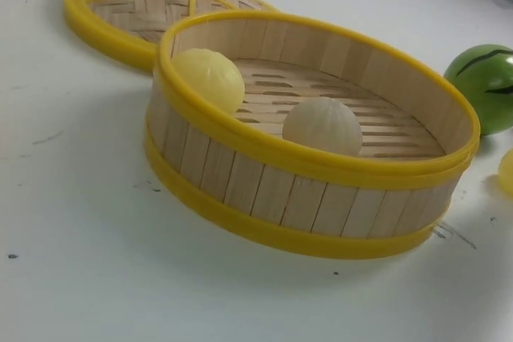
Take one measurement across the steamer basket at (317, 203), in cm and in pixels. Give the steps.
Real size ≈ 19.5 cm
Opposite edges: (153, 88), (455, 185)
Apparent size = √((455 − 153)² + (185 − 88)²) = 317 px
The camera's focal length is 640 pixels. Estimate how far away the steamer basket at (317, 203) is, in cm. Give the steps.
Depth = focal length × real size / apparent size = 640 × 19.5 / 317 = 39.4 cm
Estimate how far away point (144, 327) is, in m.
0.314
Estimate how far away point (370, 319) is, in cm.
35.7
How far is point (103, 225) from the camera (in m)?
0.365
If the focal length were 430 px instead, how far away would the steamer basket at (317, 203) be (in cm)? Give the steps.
Depth = focal length × real size / apparent size = 430 × 19.5 / 317 = 26.5 cm
